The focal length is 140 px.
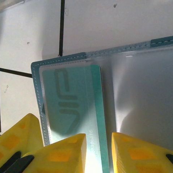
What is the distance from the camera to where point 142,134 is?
8.8 cm

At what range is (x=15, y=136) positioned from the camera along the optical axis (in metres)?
0.106

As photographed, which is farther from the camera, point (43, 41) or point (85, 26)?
point (43, 41)

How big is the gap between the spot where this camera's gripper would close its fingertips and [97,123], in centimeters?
1.1

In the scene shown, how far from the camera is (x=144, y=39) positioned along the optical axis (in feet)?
0.275

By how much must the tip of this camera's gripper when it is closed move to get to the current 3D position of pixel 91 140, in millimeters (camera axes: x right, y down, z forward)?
(-4, 3, 8)

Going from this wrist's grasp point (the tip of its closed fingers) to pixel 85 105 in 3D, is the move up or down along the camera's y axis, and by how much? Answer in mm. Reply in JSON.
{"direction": "up", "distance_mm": 22}

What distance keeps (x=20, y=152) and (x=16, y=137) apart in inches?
0.47

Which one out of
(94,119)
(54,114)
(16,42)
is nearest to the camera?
(94,119)

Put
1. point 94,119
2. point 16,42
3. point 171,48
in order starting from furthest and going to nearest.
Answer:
point 16,42
point 94,119
point 171,48

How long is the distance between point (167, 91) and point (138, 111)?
0.021m

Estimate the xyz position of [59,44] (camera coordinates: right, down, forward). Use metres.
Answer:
(-0.022, -0.034, 0.119)

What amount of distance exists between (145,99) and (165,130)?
2.1 cm

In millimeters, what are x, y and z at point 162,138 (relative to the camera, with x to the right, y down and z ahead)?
(45, 31, 81)

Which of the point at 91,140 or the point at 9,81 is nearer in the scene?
the point at 91,140

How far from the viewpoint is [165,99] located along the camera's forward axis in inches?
3.04

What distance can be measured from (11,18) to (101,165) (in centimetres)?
16.0

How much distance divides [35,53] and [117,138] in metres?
0.105

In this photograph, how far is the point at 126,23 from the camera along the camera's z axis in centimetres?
8.8

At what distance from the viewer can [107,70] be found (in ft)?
0.313

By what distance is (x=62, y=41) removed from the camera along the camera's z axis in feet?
0.384

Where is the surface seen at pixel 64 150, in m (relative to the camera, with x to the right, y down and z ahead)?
(-0.011, 0.031, 0.070)

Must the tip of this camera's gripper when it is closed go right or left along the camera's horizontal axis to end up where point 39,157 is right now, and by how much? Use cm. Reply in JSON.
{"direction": "left", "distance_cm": 2.9}

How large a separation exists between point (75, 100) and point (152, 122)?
53mm

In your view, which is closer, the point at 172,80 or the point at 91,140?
the point at 172,80

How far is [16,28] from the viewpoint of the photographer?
14.7 centimetres

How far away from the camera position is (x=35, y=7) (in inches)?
5.06
